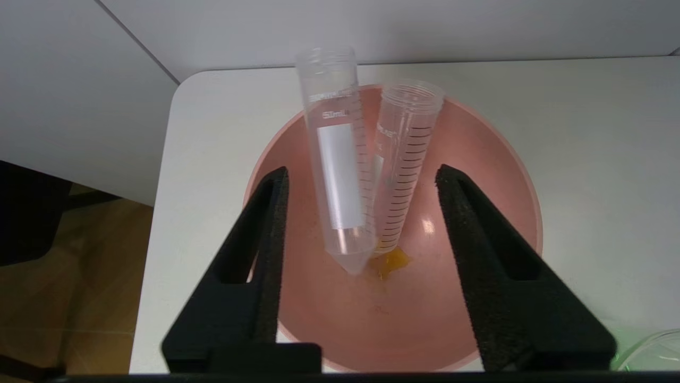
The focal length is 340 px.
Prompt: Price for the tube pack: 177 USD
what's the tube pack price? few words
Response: 177 USD

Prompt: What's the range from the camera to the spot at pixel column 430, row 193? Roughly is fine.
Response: 23 cm

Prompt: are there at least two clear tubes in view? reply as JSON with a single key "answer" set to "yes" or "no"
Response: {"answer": "yes"}

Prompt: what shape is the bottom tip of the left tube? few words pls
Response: pointed cone

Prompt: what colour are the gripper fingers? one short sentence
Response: The gripper fingers are black.

